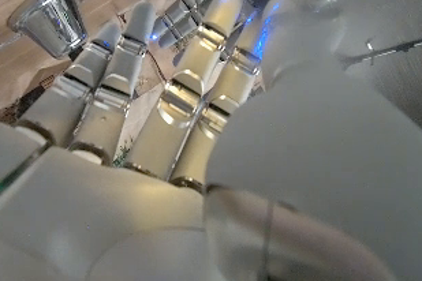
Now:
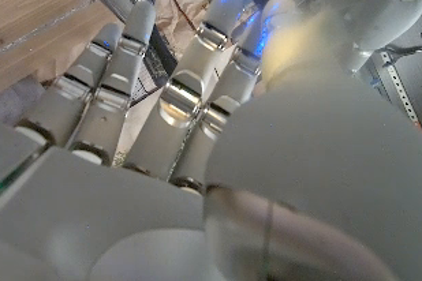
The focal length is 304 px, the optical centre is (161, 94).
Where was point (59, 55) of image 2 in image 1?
[2, 86]
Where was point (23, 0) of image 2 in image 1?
out of view
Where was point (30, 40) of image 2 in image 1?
out of view
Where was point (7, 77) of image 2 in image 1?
out of view
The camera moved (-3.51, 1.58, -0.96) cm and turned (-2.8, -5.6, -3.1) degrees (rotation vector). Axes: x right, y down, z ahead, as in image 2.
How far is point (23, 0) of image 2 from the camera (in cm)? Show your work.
In image 1: out of view, so can't triangulate
Estimated depth ~ 23.6 cm
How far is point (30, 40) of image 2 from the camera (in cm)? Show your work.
In image 1: out of view, so can't triangulate
Estimated depth ~ 35.1 cm
